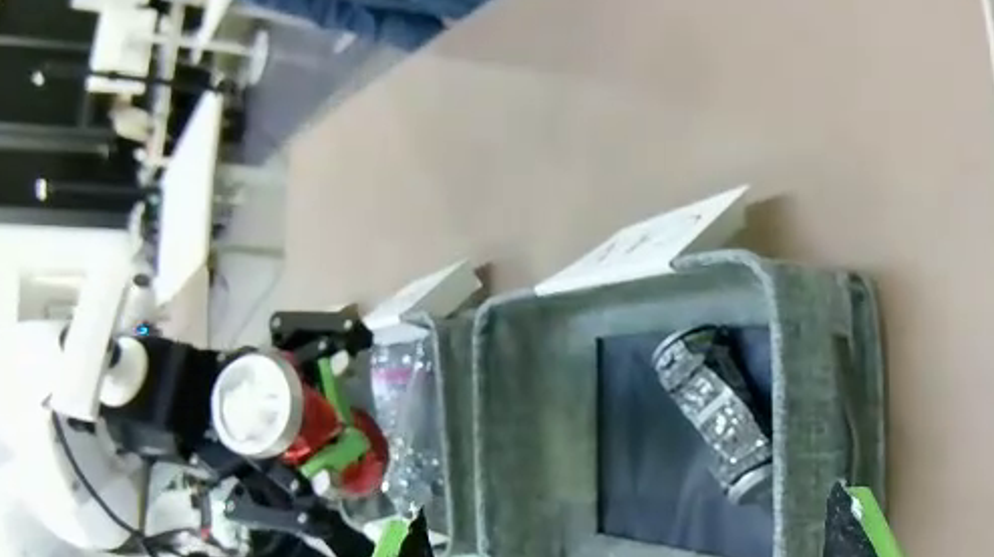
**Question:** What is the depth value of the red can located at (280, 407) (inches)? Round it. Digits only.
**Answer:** 14

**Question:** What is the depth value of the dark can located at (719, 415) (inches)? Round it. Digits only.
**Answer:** 18

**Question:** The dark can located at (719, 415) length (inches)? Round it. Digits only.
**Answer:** 5

